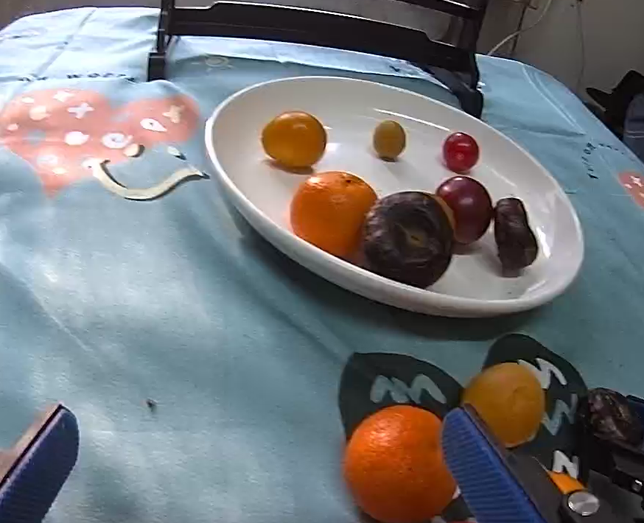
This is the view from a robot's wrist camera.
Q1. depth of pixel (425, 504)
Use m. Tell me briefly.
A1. Seen from the camera, pixel (425, 504) lies at a depth of 0.137m.

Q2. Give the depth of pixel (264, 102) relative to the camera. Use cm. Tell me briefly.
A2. From the viewpoint of this photo, pixel (264, 102) is 32.1cm away.

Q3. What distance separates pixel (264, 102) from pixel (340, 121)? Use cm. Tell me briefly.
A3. As the crow flies, pixel (264, 102) to pixel (340, 121) is 6.5cm.

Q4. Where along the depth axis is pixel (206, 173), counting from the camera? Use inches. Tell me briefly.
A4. Along the camera's viewing axis, pixel (206, 173) is 10.7in out.

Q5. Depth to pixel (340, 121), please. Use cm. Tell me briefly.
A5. Along the camera's viewing axis, pixel (340, 121) is 35.2cm out.

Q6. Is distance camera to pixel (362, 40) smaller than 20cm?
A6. No.

